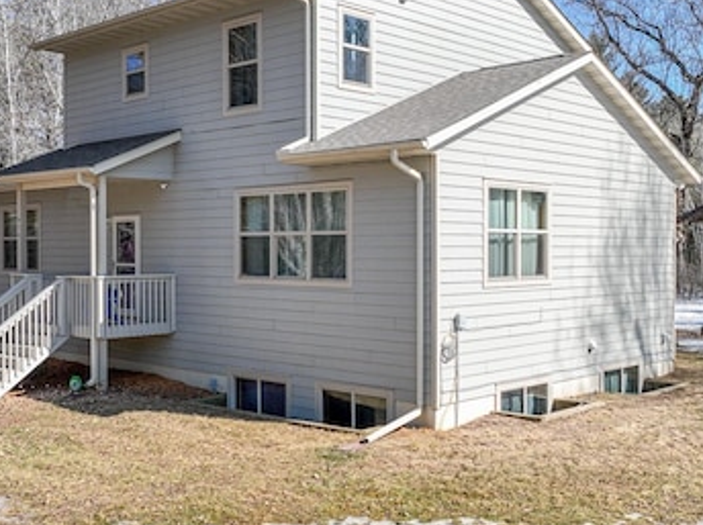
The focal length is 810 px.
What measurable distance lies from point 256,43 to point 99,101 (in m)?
4.12

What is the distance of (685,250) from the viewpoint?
36831 mm

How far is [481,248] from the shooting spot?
9978 mm

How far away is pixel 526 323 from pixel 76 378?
678cm

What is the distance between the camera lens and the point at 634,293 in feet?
43.3

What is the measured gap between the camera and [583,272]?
1199cm

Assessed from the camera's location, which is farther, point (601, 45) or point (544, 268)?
point (601, 45)

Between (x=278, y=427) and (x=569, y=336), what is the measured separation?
14.7 feet

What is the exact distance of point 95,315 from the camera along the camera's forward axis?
460 inches

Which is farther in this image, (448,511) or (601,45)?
(601,45)

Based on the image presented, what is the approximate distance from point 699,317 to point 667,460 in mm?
19015

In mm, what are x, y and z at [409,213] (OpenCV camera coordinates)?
(679, -574, 9491)

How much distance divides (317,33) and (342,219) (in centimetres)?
249

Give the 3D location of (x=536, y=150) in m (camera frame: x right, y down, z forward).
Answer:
(2.48, -1.51, 10.90)

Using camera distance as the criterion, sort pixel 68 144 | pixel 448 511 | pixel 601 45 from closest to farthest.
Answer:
pixel 448 511 → pixel 68 144 → pixel 601 45

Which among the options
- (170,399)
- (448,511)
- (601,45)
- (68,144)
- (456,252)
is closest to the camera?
(448,511)

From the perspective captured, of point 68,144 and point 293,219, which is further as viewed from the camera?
point 68,144

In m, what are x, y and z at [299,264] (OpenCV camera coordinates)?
(-0.69, 0.03, 10.73)

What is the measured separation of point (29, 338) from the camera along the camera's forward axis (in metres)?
11.9

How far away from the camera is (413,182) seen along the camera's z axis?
372 inches

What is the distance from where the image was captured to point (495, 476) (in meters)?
7.47

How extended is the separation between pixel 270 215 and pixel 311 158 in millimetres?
1358

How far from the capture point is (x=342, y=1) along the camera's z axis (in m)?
10.9
